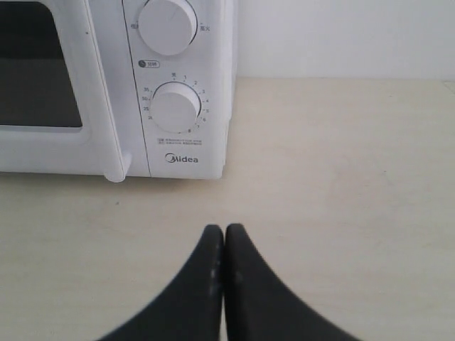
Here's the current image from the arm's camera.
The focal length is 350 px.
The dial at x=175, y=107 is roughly 4 centimetres across.
